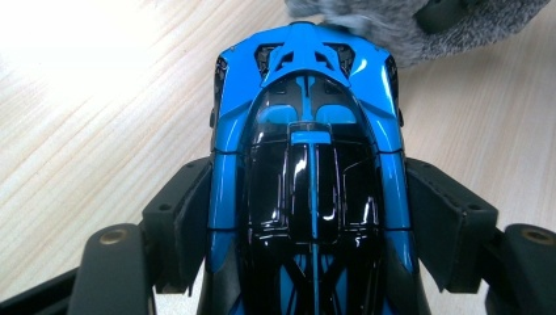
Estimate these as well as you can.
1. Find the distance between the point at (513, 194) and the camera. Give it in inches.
6.4
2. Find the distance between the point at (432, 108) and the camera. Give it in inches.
7.4
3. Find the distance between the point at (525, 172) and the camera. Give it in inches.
6.7
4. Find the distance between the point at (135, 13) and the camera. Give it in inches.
8.6
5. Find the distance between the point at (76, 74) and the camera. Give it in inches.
7.6
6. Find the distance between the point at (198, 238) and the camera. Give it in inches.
2.9
